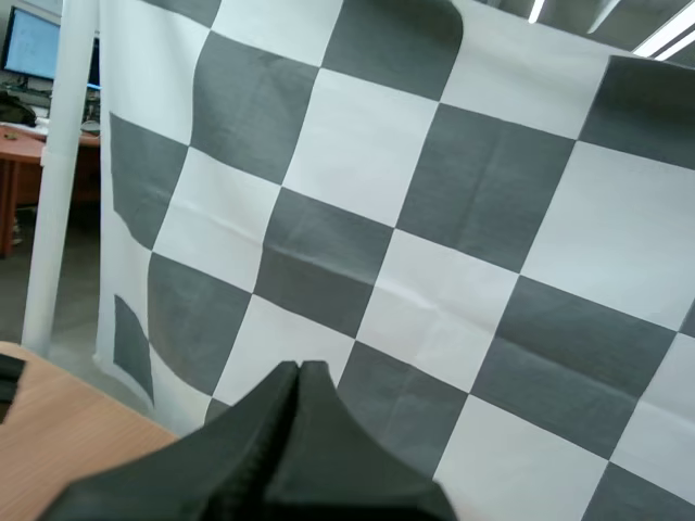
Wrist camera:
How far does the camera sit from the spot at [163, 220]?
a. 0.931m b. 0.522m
b
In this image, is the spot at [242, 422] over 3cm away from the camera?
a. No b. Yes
b
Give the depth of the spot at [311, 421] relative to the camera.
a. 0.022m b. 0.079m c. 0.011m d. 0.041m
b
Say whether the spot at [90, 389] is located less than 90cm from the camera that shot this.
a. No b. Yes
b
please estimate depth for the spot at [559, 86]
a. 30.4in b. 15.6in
b
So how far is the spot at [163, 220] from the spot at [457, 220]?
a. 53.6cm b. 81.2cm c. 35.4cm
c
